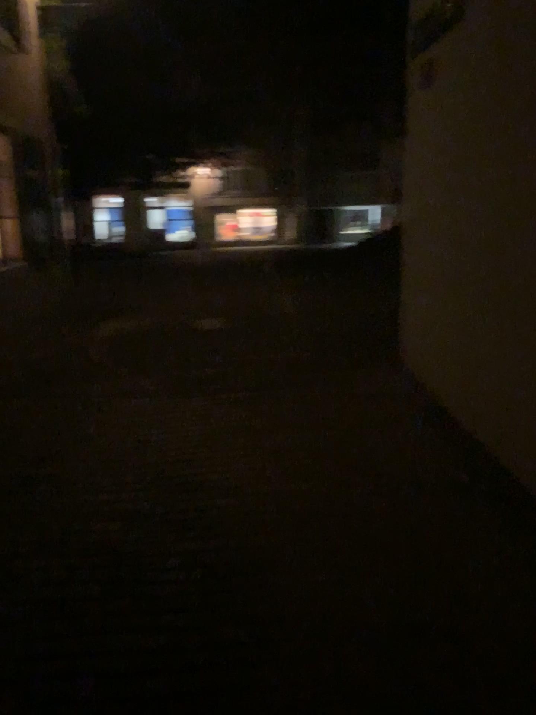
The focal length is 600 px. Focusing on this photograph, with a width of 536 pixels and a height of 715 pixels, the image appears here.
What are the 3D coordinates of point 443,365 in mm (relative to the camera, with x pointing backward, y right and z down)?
(-3531, 1043, 96)

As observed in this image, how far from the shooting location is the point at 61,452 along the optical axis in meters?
3.67

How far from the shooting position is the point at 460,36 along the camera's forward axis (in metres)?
3.11

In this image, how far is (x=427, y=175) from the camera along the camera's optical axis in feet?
12.5

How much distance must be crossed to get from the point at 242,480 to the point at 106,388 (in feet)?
6.47

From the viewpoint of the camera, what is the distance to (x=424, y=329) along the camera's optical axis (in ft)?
13.0

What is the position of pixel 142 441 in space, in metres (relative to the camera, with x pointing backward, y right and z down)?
(-3.83, -0.80, 0.59)

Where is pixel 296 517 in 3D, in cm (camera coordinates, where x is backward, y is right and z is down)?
(-286, 14, 80)

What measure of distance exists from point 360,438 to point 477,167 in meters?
1.70

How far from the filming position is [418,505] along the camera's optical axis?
2891 millimetres

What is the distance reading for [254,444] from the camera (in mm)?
3738

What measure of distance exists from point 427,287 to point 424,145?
0.90m

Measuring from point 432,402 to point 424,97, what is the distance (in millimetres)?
1979

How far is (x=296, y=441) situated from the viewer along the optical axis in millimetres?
3742

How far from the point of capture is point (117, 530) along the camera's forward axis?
2.82 meters

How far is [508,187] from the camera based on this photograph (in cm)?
264
